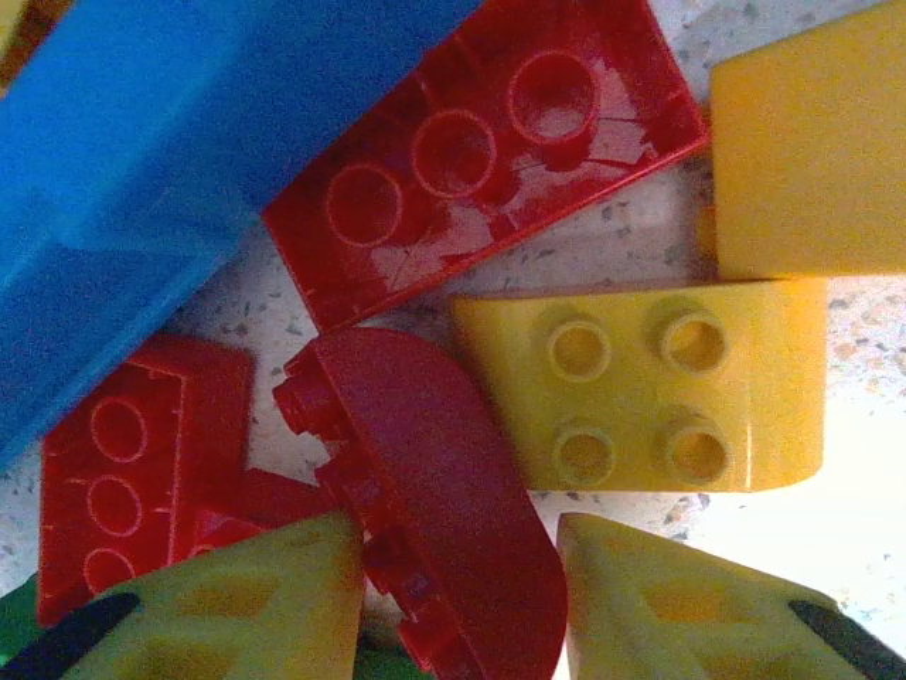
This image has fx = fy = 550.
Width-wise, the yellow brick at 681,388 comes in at 0.030 m.
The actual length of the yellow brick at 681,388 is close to 0.050 m.
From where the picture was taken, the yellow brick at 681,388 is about 0.080 m away.
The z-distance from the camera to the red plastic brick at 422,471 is 0.072 m.
